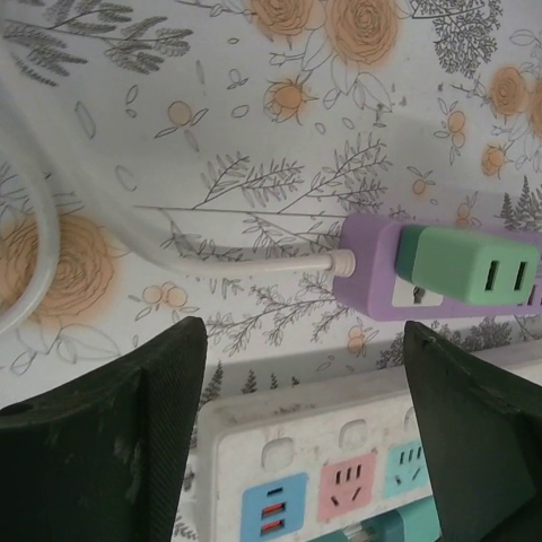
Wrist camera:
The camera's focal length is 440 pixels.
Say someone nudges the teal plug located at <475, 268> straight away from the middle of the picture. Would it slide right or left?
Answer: right
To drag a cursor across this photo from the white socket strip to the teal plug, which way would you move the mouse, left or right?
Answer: right
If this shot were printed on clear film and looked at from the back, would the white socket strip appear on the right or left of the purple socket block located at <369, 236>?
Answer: right
